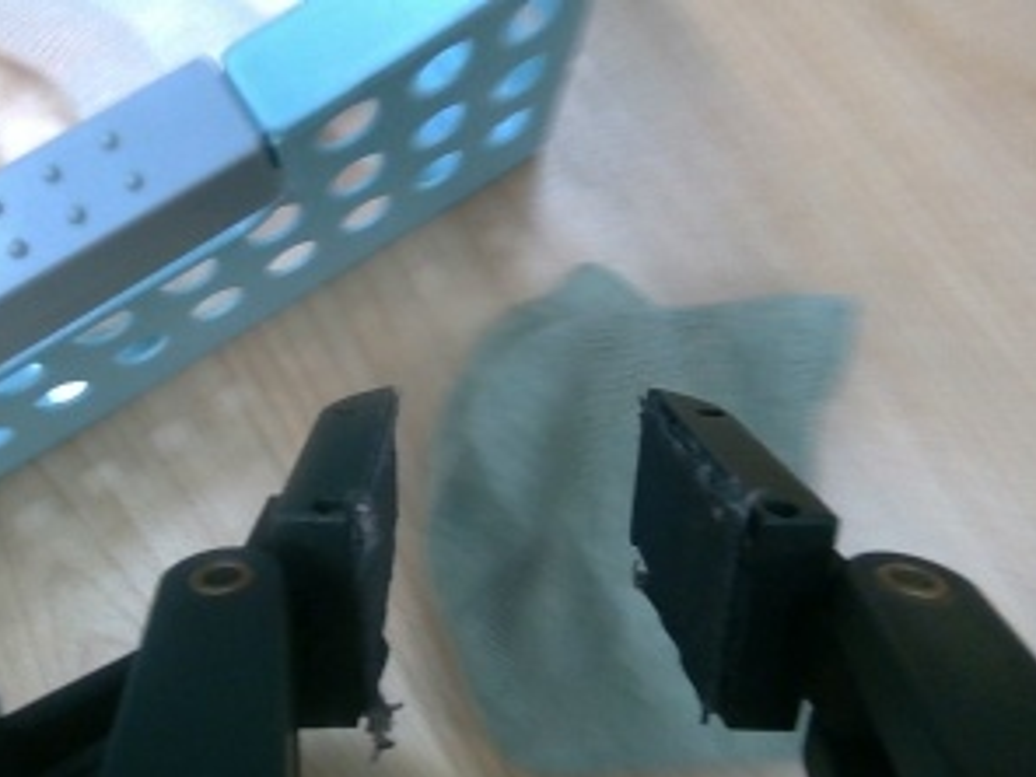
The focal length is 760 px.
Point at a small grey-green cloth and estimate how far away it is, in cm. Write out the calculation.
Pixel: (586, 698)
Endpoints: (592, 771), (654, 310)
Apparent size = sqrt((654 - 592)**2 + (771 - 310)**2) = 465 px
Actual size ~ 8.7 cm
Depth = focal length * actual size / apparent size = 760 * 8.7 / 465 = 14.2 cm
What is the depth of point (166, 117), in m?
0.071
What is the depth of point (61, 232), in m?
0.070
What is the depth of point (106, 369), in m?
0.129
